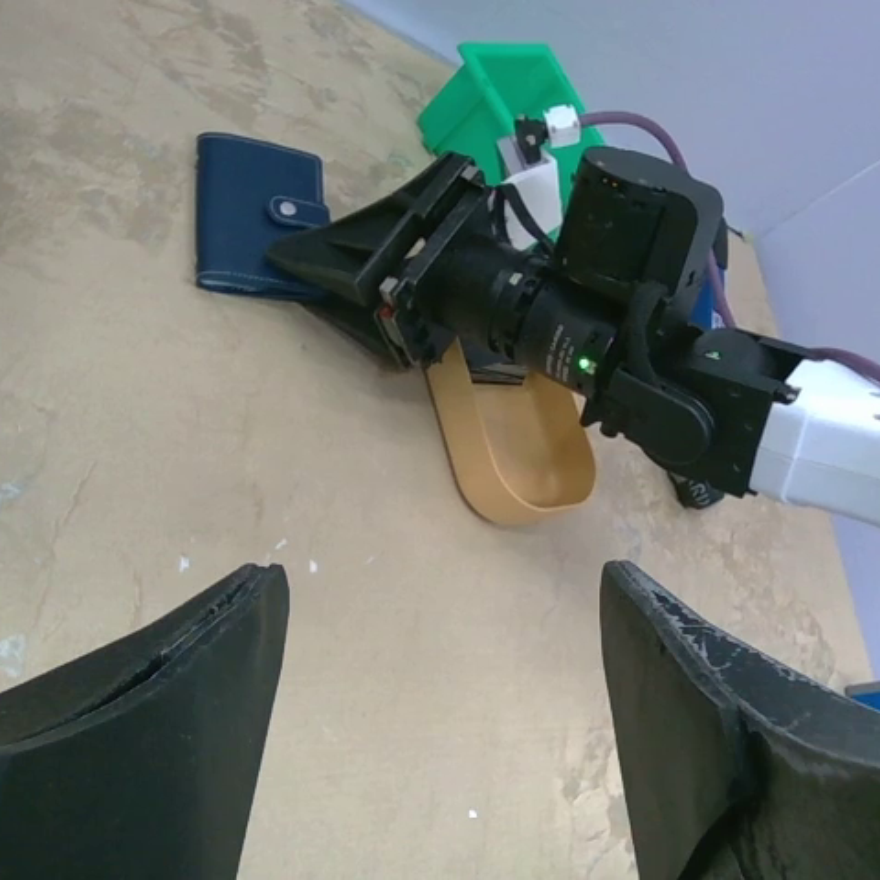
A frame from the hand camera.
the tan oval tray at [517, 440] left or right of hand ... right
fingers to the tan oval tray at [517, 440] forward along the gripper's pointing direction ... 30.5cm
